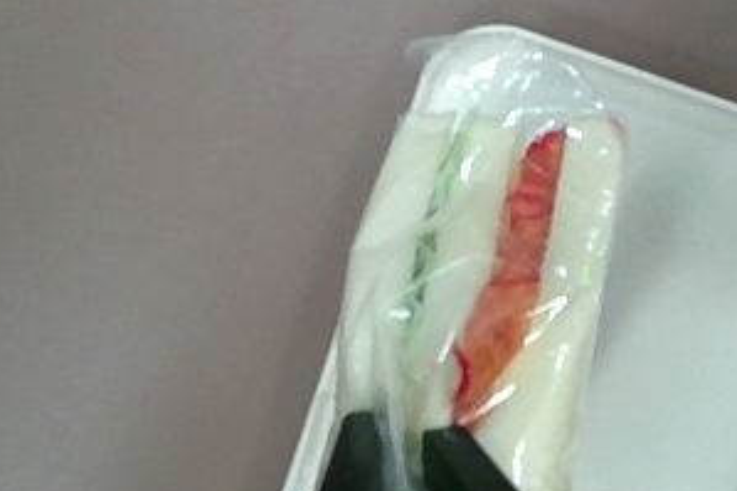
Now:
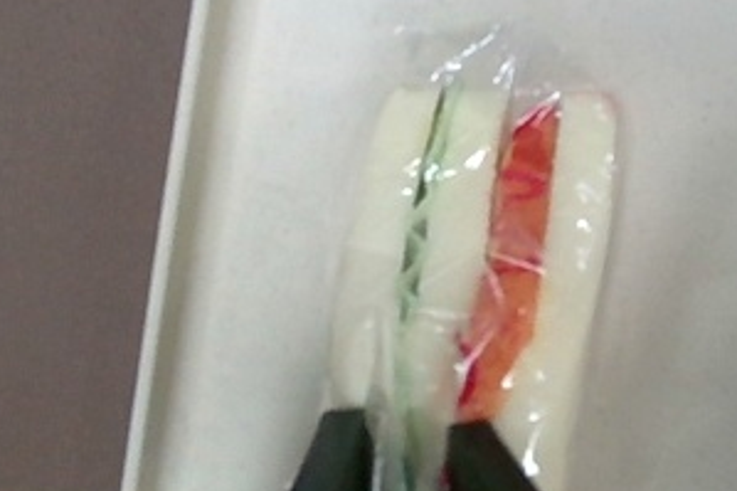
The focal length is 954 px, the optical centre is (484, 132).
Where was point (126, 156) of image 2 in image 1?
[319, 294]
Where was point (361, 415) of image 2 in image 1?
on the gripper
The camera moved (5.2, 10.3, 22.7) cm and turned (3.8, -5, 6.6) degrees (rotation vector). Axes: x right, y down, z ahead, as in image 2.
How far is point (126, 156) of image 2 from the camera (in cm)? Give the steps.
Match in image 1: (319, 294)
Lens distortion: small
Without the rotation = (319, 294) rotated by (-3.8, 5, -6.6) degrees = (425, 371)
Parallax in x = 425 − 126 = 299 px
Pixels from centre = 425 − 484 = -59 px
Depth = (focal length × move right − pixels from centre × move ahead) ÷ parallax = (954 × 5.2 − (-59) × 22.7) ÷ 299 = (4960.8 − (-1339.3)) ÷ 299 = 6300.1 ÷ 299 = 21.1 cm
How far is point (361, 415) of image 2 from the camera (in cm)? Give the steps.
Match in image 1: it moves with the camera, so can't triangulate
Depth ≈ 15.0 cm
